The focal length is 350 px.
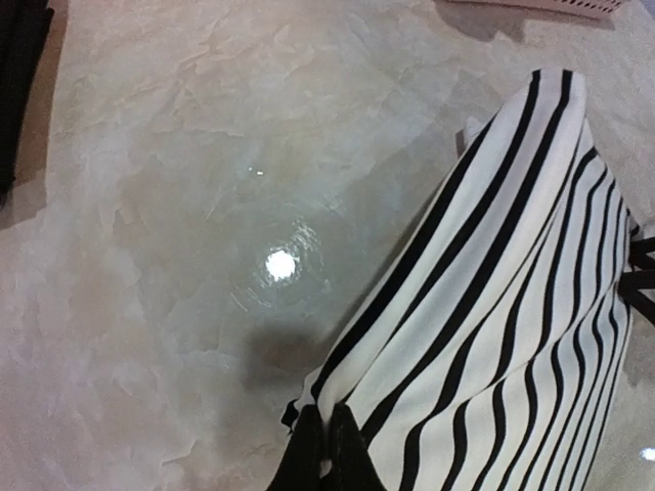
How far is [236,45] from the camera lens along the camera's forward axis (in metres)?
0.197

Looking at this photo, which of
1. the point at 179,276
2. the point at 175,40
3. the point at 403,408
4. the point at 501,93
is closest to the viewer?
the point at 403,408

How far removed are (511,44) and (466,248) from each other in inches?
7.94

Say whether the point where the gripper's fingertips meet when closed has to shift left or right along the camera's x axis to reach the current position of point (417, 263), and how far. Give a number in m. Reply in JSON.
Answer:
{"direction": "right", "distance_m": 0.043}

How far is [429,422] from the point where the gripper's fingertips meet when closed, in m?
0.082

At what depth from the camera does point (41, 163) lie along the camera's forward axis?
166 mm

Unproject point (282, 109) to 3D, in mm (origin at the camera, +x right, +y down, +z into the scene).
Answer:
(-24, -75, 191)

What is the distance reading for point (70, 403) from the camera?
0.467 ft

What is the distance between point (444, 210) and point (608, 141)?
21.1cm

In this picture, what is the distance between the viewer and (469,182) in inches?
6.61

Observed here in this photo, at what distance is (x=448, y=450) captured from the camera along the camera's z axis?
146 mm

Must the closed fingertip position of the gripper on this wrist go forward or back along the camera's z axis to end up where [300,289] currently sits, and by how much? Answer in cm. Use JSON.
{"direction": "forward", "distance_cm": 7.9}

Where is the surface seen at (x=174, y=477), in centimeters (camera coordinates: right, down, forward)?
(-7.9, 12.5, 14.3)

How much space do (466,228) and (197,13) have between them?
227 millimetres

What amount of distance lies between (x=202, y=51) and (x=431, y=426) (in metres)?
0.254

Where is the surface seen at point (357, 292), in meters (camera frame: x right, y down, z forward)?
(0.017, 0.026, 0.175)

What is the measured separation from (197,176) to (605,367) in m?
0.294

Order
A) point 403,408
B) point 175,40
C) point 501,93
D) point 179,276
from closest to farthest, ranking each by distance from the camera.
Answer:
point 403,408
point 179,276
point 175,40
point 501,93

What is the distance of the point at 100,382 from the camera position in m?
0.148

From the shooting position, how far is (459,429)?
0.490 ft

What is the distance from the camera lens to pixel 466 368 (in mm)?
155

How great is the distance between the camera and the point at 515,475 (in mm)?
152

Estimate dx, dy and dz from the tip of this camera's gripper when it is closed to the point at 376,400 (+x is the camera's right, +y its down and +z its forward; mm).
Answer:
(22, 17, 48)

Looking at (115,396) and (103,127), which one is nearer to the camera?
(115,396)

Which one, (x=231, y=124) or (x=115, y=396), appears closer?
(x=115, y=396)

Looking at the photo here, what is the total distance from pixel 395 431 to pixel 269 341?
0.075 m

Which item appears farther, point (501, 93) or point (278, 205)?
point (501, 93)
